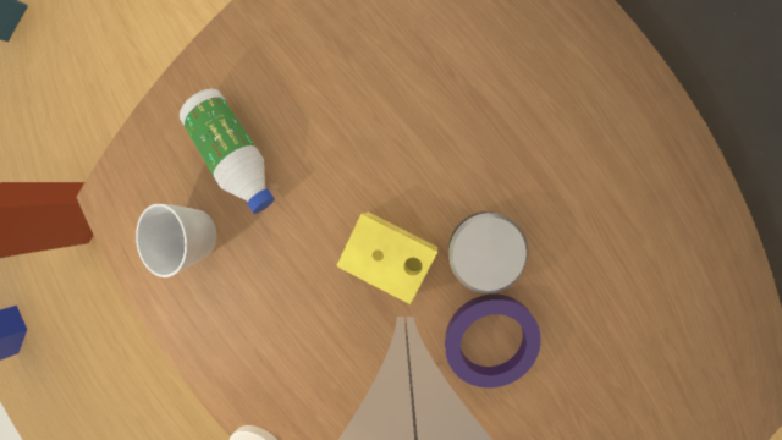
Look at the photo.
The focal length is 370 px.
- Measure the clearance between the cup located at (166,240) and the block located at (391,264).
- 17.1cm
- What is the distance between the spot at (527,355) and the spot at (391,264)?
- 18.8cm
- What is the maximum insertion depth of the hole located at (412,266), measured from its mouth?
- 2.1cm
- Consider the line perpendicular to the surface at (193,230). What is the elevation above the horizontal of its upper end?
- 7°
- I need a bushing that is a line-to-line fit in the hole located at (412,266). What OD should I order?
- 1.9cm
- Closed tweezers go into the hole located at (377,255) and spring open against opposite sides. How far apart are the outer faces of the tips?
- 1.2cm
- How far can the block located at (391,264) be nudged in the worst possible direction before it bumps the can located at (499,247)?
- 1.2cm
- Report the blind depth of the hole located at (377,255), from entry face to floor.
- 0.6cm
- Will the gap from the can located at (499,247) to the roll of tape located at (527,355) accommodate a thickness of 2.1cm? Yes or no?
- no
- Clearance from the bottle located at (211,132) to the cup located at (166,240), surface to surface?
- 5.1cm
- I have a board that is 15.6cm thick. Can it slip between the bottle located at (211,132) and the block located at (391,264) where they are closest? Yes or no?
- no
